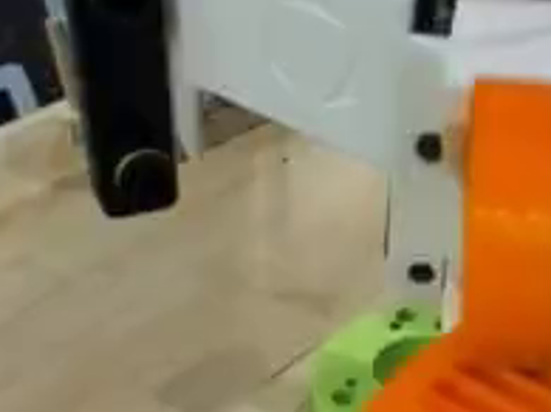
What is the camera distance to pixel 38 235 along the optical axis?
589 millimetres

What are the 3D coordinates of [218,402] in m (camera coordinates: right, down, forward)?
(-0.023, 0.083, 0.447)

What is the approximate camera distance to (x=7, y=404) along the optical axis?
1.534 feet

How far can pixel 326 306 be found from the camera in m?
0.497

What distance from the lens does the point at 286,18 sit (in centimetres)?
29.9

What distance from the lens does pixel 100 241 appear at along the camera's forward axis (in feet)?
1.885

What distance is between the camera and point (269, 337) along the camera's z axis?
1.580ft

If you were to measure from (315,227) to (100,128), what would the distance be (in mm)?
225

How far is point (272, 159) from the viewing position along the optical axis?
0.634 m

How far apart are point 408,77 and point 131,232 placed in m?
0.344

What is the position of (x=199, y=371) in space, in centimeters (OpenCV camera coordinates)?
(-3.2, 7.3, 46.9)

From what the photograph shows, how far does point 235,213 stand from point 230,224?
0.011 m

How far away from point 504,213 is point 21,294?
1.326 ft

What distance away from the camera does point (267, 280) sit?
0.521 meters
